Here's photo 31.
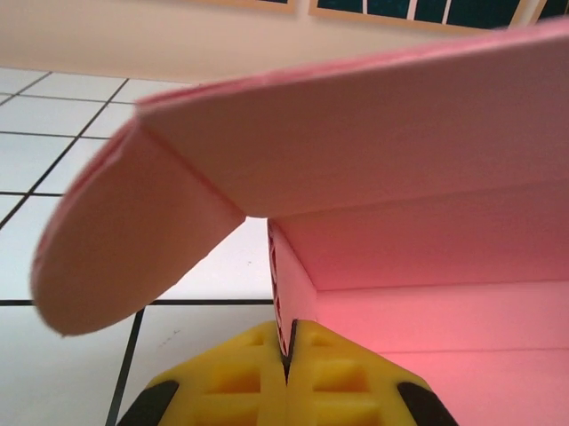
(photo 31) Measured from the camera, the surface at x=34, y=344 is 16 centimetres away.
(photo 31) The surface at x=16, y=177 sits 27 centimetres from the camera.
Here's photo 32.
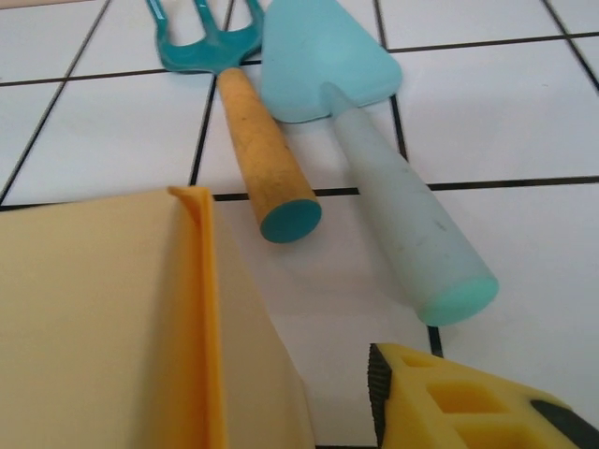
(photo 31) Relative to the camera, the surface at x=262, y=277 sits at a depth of 21 centimetres.
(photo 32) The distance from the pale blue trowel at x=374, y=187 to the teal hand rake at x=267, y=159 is 4 centimetres.
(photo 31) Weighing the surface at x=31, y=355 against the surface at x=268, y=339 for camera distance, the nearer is the surface at x=268, y=339.
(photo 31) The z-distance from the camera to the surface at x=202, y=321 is 18 centimetres.
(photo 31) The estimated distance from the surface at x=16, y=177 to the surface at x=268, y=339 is 28 centimetres.
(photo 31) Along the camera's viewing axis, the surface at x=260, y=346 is 8 centimetres out.
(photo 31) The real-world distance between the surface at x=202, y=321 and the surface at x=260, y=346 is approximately 11 centimetres.
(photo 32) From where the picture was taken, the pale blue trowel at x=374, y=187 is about 13 centimetres away.
